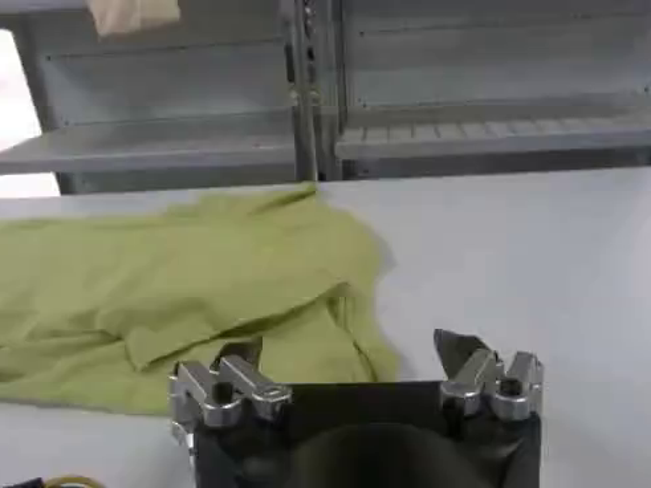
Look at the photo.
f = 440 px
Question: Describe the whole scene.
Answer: A yellowish-green piece of fabric lies folded and wrinkled on the left side of a white table. Grey metal shelves stand behind the table, and a black and silver gripper reaches in from the bottom of the picture.

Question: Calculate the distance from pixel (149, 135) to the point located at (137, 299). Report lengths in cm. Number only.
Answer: 101.3

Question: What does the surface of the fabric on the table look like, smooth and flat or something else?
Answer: Wrinkled and folded

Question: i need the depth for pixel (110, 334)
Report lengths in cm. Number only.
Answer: 32.9

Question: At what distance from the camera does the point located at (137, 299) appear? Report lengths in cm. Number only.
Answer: 35.5

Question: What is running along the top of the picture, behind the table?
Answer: It is a set of grey metal shelves.

